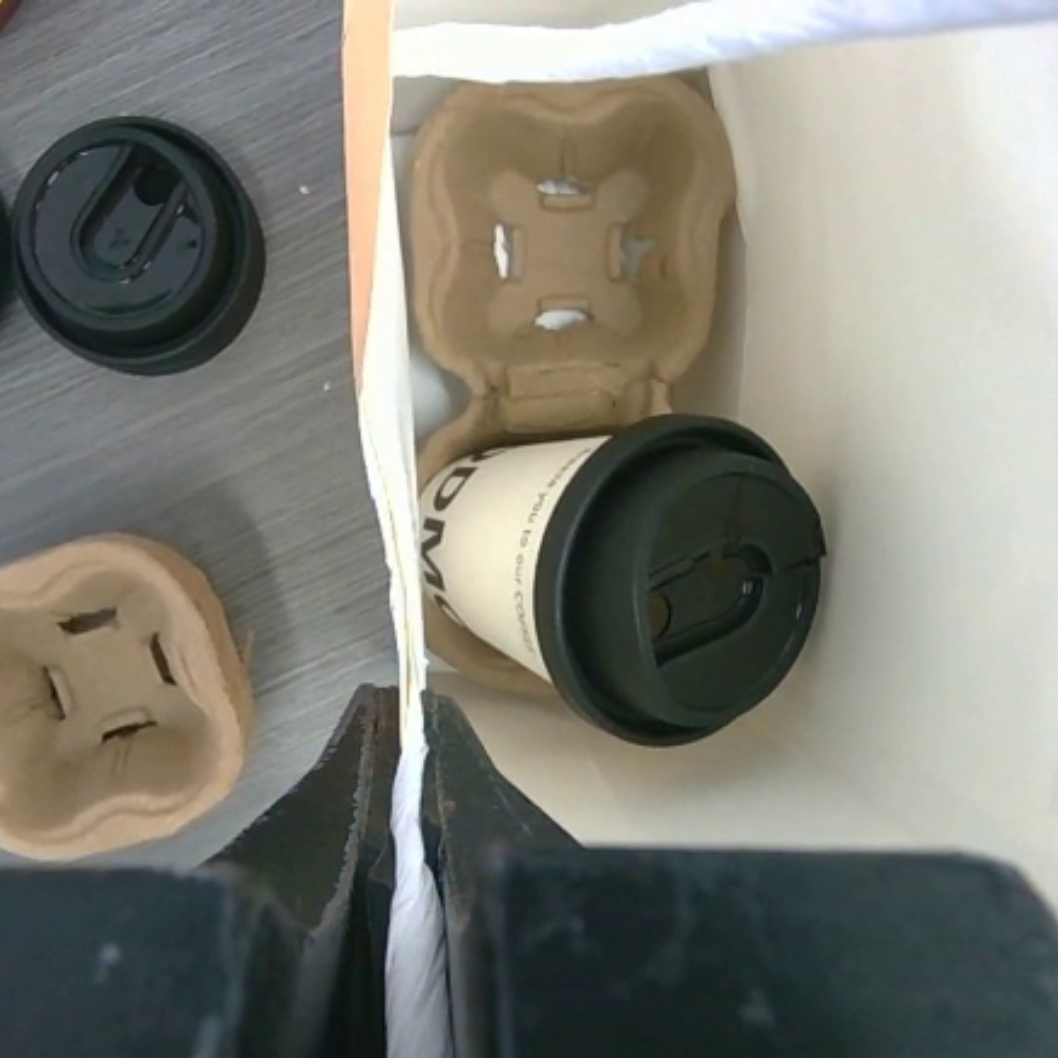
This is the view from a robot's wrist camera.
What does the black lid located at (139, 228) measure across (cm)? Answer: 8.4cm
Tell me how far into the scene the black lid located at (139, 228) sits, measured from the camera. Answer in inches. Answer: 13.0in
